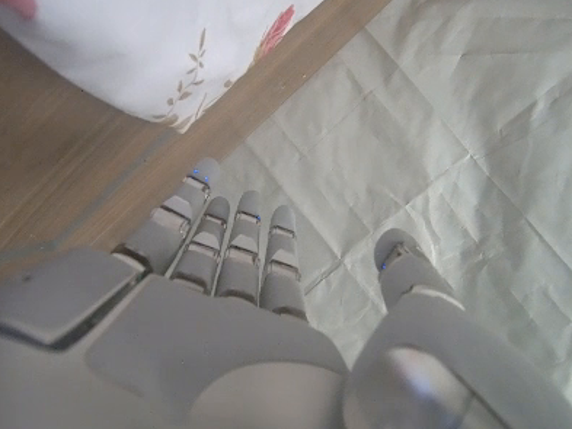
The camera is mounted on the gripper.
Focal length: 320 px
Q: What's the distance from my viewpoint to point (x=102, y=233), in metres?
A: 0.374 metres
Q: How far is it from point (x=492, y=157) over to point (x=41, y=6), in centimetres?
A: 56.4 centimetres
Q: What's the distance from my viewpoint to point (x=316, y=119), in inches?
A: 21.0 inches
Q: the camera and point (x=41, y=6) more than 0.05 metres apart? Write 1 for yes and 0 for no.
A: 1
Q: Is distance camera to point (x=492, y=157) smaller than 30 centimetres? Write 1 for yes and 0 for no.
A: 0
